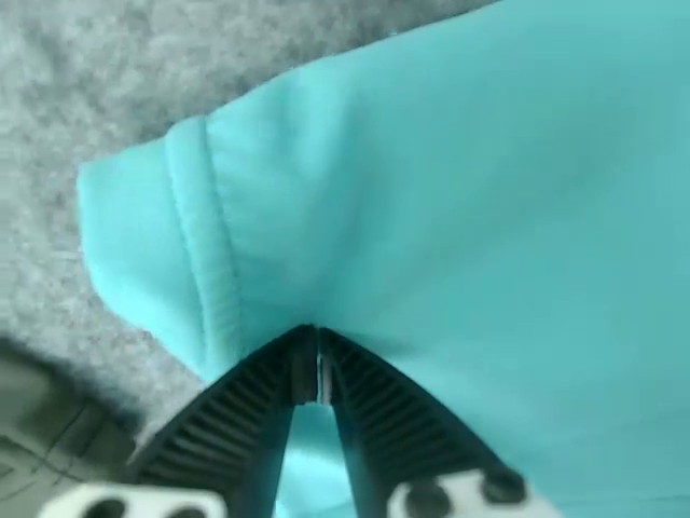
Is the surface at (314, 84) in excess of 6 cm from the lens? Yes
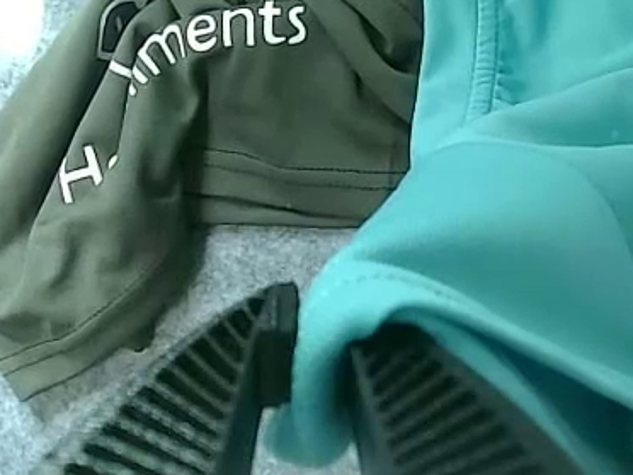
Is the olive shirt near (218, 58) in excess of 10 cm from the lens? Yes
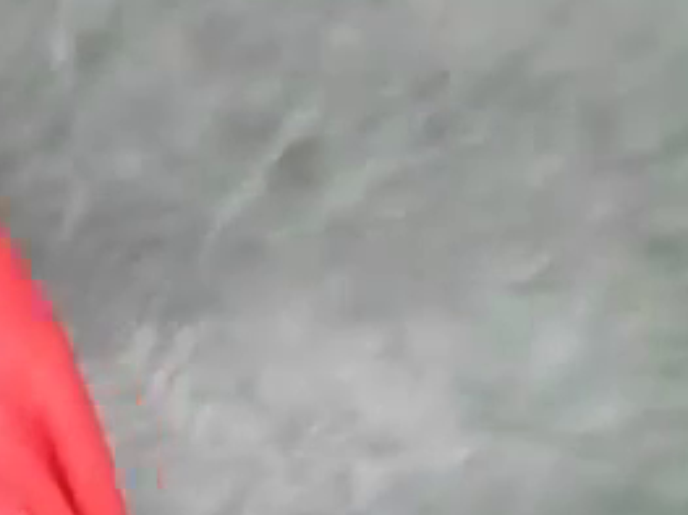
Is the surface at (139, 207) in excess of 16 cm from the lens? Yes
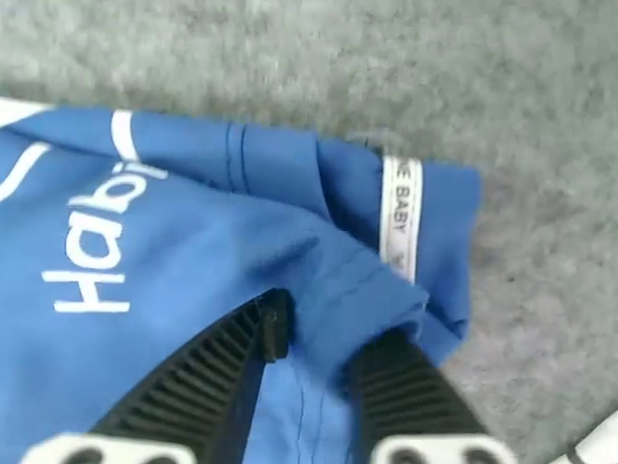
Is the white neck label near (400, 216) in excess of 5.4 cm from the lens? Yes
